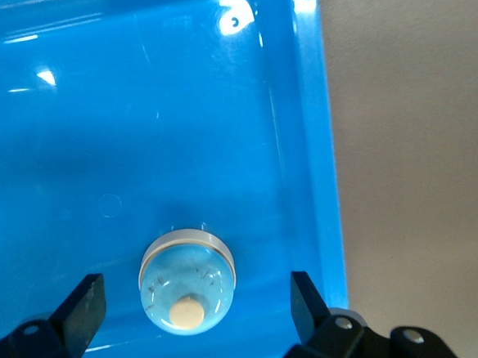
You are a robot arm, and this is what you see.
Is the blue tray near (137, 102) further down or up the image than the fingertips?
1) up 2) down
1
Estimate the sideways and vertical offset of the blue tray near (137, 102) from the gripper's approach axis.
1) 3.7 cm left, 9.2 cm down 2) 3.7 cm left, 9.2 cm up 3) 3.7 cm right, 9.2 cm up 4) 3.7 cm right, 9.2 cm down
2
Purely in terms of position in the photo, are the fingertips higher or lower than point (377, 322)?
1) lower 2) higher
2
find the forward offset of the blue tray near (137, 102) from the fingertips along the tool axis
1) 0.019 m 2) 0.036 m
2
